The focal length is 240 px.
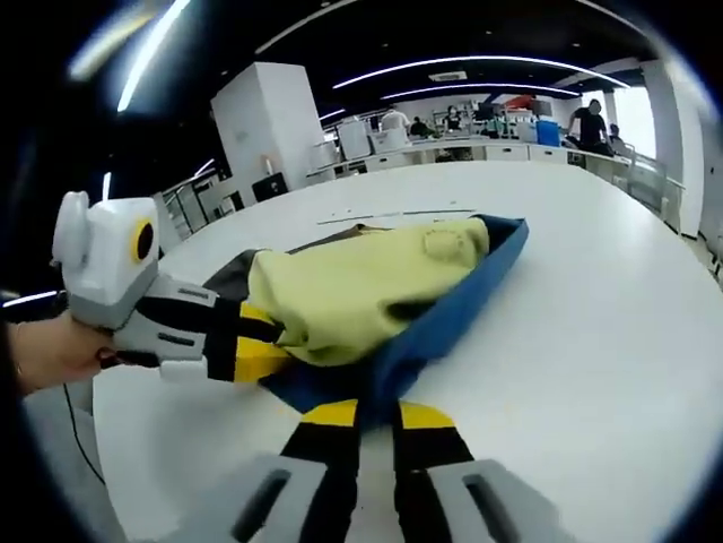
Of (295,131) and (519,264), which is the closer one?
(519,264)

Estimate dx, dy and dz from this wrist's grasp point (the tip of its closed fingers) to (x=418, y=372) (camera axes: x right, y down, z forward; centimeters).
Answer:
(1.5, -0.8, 0.3)

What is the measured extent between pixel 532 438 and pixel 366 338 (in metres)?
0.10

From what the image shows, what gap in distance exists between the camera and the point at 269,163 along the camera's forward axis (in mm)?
2279

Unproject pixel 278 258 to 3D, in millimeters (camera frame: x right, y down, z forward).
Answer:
(-87, -30, 208)

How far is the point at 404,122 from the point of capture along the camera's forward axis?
3604 millimetres

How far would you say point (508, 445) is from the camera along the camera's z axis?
3.24 inches

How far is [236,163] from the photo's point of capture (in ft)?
8.01

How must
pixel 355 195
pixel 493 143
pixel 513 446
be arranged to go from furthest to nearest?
pixel 493 143
pixel 355 195
pixel 513 446

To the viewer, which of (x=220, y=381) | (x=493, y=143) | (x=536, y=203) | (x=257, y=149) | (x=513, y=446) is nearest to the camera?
(x=513, y=446)

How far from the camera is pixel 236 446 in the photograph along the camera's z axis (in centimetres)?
10.8

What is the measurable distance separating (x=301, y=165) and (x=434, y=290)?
2.94 m

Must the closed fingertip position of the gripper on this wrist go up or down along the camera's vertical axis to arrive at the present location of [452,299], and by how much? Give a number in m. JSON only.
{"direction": "up", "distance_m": 0.051}

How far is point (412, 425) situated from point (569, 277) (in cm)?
18.9

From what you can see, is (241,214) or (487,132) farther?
(487,132)

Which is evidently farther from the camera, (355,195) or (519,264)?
(355,195)

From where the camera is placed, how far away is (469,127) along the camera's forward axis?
172.76 inches

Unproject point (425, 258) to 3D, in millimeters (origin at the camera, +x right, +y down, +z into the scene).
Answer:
(40, -24, 178)

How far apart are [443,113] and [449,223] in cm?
676.9

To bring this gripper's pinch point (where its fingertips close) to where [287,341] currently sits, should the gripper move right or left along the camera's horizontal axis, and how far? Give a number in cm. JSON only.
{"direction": "left", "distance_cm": 6.5}

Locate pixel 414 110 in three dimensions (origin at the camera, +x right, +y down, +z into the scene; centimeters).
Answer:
(112.6, -490.1, 506.5)

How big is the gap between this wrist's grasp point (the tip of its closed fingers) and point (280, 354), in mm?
77

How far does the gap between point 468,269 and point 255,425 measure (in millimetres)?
186

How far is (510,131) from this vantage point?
3.73 meters

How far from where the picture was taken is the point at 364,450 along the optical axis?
9.9cm

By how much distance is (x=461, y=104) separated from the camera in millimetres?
4535
